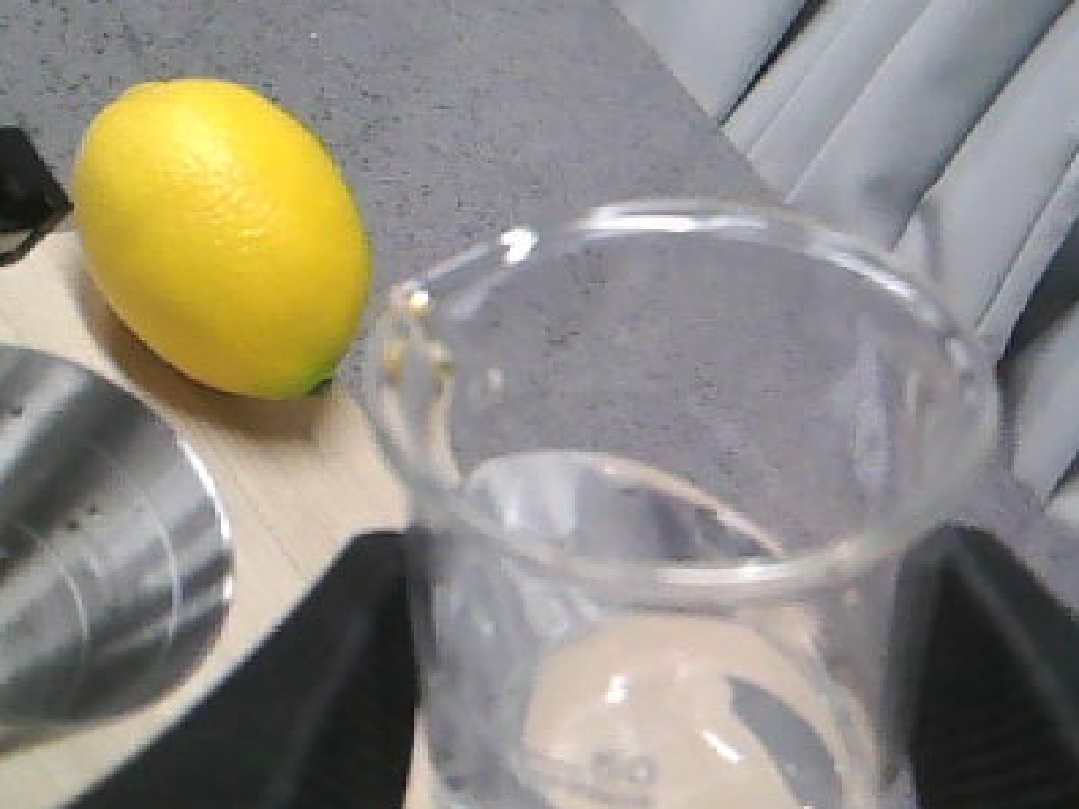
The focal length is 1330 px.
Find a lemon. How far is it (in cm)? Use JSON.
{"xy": [222, 227], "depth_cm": 31.4}
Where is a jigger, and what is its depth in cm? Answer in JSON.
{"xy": [14, 537], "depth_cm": 15.8}
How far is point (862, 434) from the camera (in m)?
0.115
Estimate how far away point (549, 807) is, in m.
0.111
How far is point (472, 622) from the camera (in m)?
0.099
